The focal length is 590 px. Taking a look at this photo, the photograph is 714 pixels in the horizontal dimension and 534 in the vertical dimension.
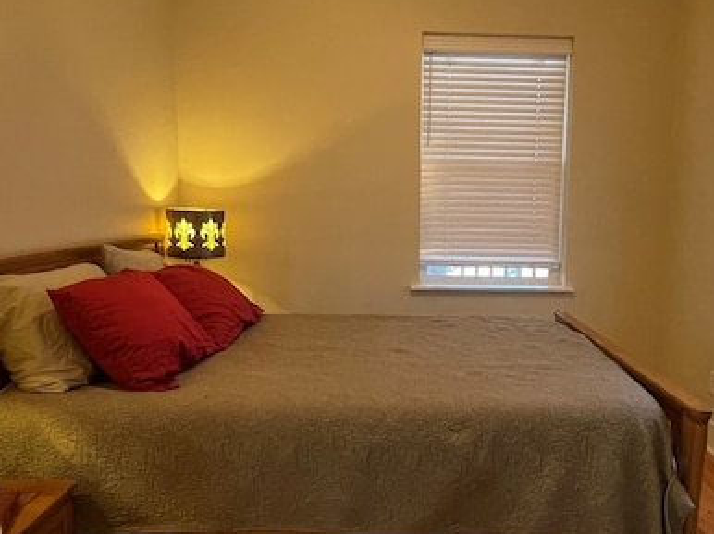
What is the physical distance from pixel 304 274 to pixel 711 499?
224 centimetres

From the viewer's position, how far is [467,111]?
3545 millimetres

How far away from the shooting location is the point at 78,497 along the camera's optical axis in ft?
5.04

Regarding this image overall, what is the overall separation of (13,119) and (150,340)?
2.89 feet

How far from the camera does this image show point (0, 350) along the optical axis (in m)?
1.63

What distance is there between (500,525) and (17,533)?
1216mm

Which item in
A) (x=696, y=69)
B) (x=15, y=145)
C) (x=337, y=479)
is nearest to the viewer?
(x=337, y=479)

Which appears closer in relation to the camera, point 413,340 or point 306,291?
point 413,340

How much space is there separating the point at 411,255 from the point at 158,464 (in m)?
2.27

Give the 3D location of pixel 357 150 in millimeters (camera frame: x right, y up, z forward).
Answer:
(-6, 675, 3477)

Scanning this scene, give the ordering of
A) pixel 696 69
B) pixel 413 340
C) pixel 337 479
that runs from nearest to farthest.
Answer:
1. pixel 337 479
2. pixel 413 340
3. pixel 696 69

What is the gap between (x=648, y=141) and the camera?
11.8 feet

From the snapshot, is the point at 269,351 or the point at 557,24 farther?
the point at 557,24

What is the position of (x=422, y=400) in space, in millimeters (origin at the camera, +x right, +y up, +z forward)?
(180, -378, 1681)

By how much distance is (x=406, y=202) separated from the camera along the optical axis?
3536mm

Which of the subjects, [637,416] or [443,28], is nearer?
[637,416]

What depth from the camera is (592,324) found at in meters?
3.66

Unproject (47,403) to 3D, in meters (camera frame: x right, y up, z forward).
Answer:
(-0.86, -0.38, 1.57)

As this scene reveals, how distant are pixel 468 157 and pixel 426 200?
1.14ft

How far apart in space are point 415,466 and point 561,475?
0.39 m

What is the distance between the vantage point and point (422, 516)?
1622mm

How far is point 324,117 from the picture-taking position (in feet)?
11.3

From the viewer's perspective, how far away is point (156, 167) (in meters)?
3.09
